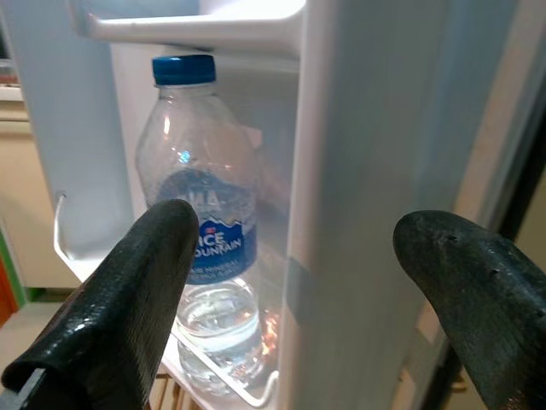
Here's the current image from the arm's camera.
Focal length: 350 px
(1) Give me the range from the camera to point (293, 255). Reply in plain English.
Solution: It's roughly 11.8 centimeters from the lens.
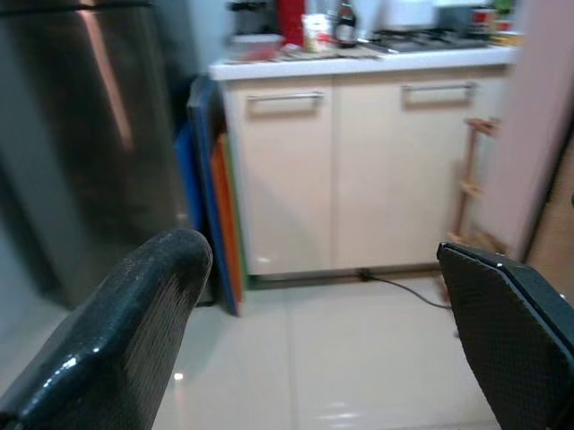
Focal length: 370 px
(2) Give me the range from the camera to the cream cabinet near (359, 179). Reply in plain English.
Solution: It's roughly 105.8 centimeters from the lens.
